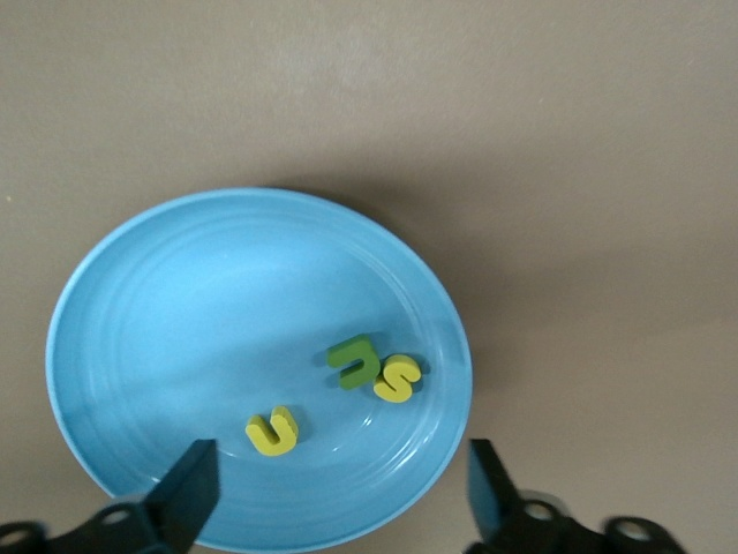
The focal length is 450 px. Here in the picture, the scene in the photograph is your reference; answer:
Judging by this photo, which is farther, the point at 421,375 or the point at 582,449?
the point at 582,449

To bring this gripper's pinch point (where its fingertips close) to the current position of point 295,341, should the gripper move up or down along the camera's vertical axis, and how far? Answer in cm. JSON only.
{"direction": "up", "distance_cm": 3.3}

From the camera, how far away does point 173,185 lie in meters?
0.20

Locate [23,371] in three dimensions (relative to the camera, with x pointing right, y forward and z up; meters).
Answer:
(-0.177, 0.225, -0.045)

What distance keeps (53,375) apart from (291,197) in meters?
0.14

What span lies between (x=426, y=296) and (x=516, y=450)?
123 mm

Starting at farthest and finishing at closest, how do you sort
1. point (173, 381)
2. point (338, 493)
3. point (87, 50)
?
point (338, 493)
point (173, 381)
point (87, 50)

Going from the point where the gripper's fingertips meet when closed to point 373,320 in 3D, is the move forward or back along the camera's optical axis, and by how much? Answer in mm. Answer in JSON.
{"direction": "forward", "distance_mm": 58}

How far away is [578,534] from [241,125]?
0.623 ft

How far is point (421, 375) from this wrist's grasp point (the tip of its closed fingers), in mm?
75

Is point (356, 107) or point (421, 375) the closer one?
point (356, 107)

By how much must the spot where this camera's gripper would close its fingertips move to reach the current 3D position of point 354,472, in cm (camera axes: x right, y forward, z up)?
(0.0, 8.2, -4.3)

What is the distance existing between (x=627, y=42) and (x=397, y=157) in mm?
113

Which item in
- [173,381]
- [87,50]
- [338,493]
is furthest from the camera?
[338,493]

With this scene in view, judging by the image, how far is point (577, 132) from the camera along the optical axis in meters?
0.21

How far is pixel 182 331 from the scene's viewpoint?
0.22 meters

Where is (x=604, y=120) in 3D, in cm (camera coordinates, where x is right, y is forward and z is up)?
(10.8, 20.6, 7.5)

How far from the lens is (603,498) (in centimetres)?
27.7

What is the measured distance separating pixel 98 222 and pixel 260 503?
0.553ft

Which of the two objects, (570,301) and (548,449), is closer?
(570,301)

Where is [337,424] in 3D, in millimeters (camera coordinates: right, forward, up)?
(-19, 240, -76)

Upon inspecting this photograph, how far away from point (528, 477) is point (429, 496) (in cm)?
6.1

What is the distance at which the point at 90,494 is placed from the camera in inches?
9.85

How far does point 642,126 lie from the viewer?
208 mm

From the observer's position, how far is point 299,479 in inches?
9.72

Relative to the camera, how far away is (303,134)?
199mm

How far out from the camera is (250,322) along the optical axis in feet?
0.72
